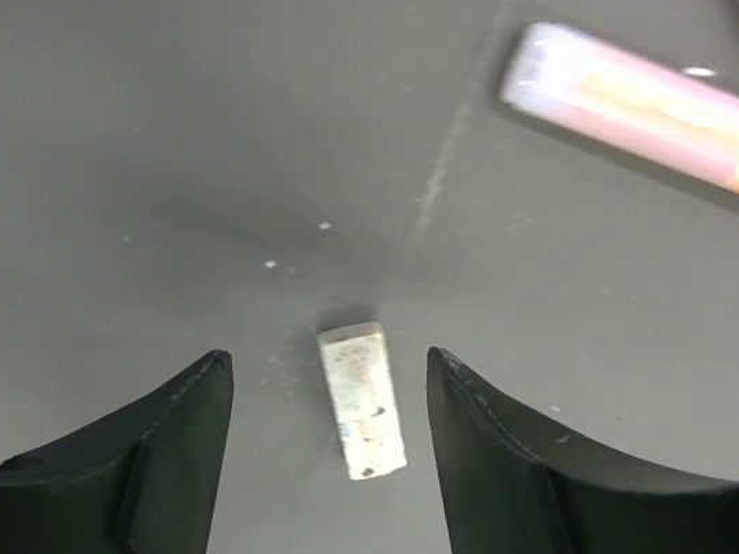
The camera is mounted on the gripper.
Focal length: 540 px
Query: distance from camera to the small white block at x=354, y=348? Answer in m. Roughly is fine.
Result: Approximately 0.18 m.
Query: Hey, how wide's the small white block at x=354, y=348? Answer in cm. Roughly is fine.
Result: Approximately 2 cm.
